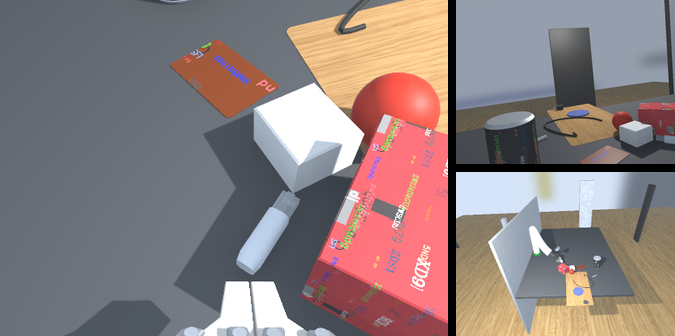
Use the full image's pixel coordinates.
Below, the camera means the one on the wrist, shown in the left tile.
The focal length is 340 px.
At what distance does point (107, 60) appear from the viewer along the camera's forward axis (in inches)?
12.32

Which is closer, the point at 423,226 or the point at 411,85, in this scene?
the point at 423,226

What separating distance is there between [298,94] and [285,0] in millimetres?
173

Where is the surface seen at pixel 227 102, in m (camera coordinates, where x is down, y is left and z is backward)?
(-0.052, -0.003, -0.270)

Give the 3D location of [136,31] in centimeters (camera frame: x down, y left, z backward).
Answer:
(-13.4, 8.7, -33.5)

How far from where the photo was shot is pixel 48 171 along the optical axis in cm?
24.6

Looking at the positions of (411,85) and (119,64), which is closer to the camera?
(411,85)

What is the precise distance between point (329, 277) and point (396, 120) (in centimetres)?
8.6

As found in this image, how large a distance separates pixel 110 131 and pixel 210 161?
85 millimetres

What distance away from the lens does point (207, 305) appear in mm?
185

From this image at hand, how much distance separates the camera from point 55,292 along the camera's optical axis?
0.196 m

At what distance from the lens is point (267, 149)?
0.229 metres

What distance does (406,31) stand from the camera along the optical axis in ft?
0.995

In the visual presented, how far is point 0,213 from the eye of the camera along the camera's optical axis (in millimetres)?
229

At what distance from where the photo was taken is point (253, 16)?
1.099ft

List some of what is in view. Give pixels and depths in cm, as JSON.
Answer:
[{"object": "block", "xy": [306, 137], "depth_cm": 20.2}, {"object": "plug", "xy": [267, 233], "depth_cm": 19.1}, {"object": "ball", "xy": [396, 102], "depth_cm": 19.5}, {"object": "card", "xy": [224, 77], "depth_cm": 28.7}, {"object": "box", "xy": [416, 246], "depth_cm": 13.3}]

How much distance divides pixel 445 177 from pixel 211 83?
0.188 meters

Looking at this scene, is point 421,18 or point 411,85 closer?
point 411,85
